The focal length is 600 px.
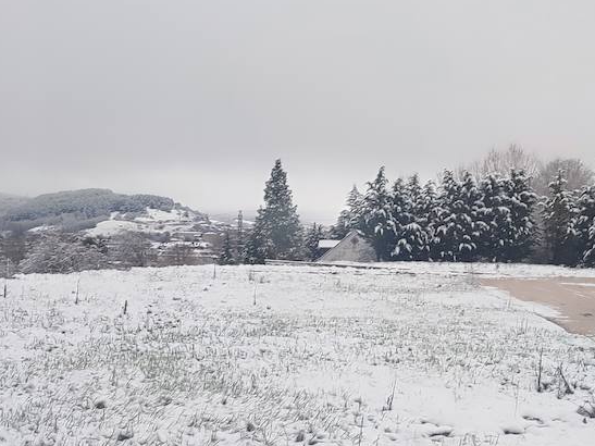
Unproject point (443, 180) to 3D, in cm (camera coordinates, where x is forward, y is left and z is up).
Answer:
(6250, -1556, 443)

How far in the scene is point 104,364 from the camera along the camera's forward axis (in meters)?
10.1

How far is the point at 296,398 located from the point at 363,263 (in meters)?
47.9

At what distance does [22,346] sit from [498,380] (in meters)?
8.69

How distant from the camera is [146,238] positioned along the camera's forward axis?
80.5m

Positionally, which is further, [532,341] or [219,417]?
[532,341]

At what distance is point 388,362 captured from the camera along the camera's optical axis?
10544 millimetres

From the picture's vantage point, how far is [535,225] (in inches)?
2282

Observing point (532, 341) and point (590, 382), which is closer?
point (590, 382)

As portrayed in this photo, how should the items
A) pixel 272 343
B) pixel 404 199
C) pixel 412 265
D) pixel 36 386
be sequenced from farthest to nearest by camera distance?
pixel 404 199
pixel 412 265
pixel 272 343
pixel 36 386

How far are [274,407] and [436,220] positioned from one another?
55265 mm

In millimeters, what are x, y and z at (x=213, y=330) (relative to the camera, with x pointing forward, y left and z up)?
(14413, 1911, -2561)

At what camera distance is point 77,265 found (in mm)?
60185

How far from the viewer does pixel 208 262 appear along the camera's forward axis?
70.0m

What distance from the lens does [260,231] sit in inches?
2731

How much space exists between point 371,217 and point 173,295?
44.9m

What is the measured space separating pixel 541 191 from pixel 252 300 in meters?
60.8

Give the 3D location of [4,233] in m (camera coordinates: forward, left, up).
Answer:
(79.83, 36.74, -1.48)

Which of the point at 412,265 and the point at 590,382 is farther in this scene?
the point at 412,265

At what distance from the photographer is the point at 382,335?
45.2ft

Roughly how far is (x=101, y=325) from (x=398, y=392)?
337 inches

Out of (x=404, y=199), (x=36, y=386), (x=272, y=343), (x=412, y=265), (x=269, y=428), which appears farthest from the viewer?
(x=404, y=199)

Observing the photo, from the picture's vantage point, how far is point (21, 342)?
12131 millimetres
